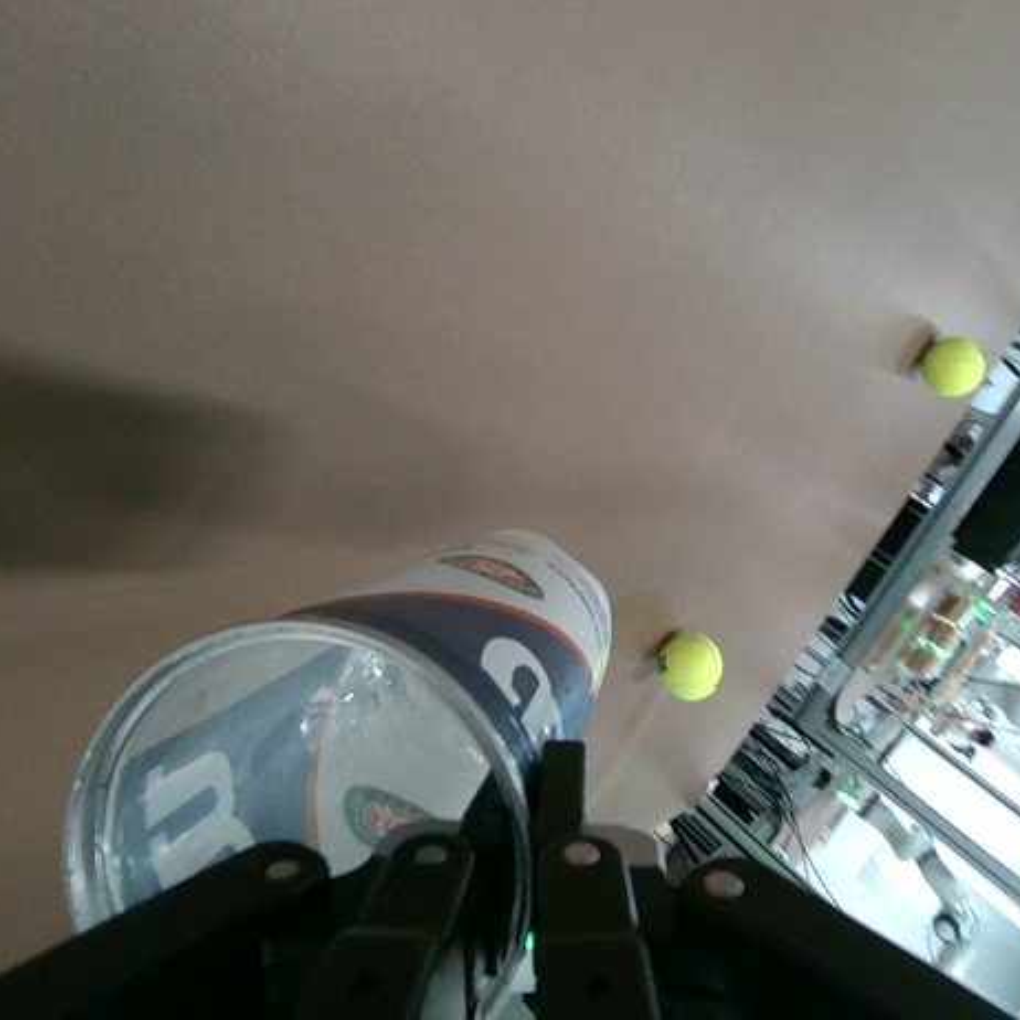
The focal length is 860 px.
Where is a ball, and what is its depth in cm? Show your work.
Location: (694, 665)
Endpoints: (691, 632), (691, 700)
Span in pixels = 700 - 632 = 68 px
True span ≈ 7.0 cm
Depth = focal length × true span / span in pixels = 860 × 7.0 / 68 = 88.5 cm
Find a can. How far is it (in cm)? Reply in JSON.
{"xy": [349, 720], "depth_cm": 20.8}
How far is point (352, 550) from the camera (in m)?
0.438
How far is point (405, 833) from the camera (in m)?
0.131
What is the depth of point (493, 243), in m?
0.390
